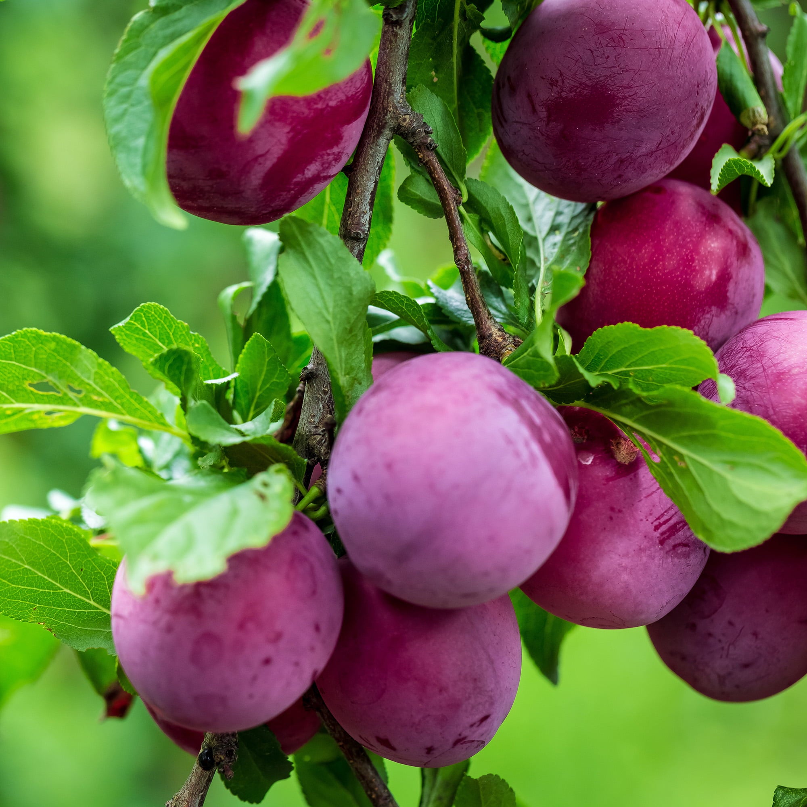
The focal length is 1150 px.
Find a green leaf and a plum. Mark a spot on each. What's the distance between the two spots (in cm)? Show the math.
Green leaf: pixel (188, 519), depth ≈ 21.5 cm
Plum: pixel (452, 481), depth ≈ 22.0 cm
Offset in the image plane ≈ 5.0 cm
Depth offset = 22.0 − 21.5 = 0.5 cm
Total distance = √(offset in the image plane² + depth offset²) = √(5.0² + 0.5²) = 5.0 cm
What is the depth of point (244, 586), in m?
0.229
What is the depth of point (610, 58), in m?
0.293
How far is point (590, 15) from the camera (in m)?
0.294
